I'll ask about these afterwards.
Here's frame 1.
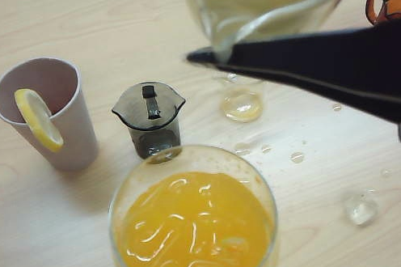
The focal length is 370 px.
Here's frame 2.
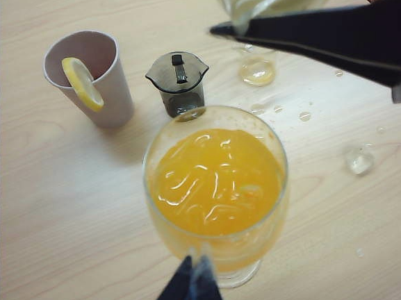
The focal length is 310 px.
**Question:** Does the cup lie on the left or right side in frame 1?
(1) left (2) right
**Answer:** (1) left

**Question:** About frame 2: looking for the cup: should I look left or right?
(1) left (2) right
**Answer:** (1) left

